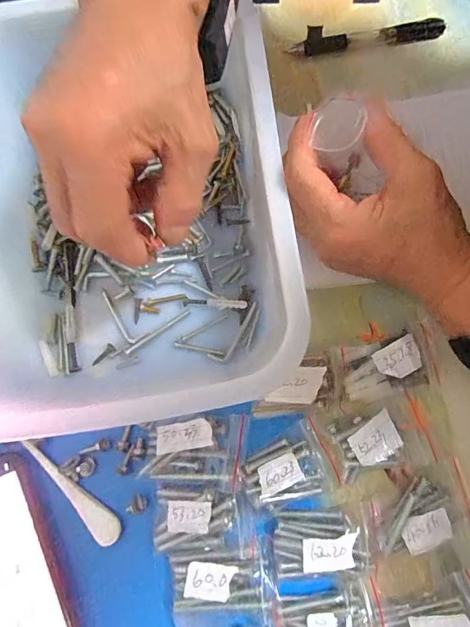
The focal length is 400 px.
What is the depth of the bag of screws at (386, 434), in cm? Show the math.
Edges: (319, 452), (445, 422)
True size parallel to the image plane ≈ 8.4 cm
Size in the image = √((445 − 319)² + (452 − 422)²) = 130 px
Depth = focal length × true size / size in the image = 400 × 8.4 / 130 = 25.8 cm
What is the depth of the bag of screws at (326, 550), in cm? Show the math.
Edges: (272, 545), (368, 545)
True size parallel to the image plane ≈ 5.8 cm
Size in the image = 368 − 272 = 96 px
Depth = focal length × true size / size in the image = 400 × 5.8 / 96 = 24.2 cm
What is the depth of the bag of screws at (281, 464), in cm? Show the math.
Edges: (246, 492), (322, 454)
True size parallel to the image plane ≈ 5.4 cm
Size in the image = √((322 − 246)² + (492 − 454)²) = 85 px
Depth = focal length × true size / size in the image = 400 × 5.4 / 85 = 25.4 cm
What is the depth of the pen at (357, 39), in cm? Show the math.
Edges: (290, 45), (446, 25)
True size parallel to the image plane ≈ 13.4 cm
Size in the image = √((446 − 290)² + (45 − 25)²) = 157 px
Depth = focal length × true size / size in the image = 400 × 13.4 / 157 = 34.1 cm
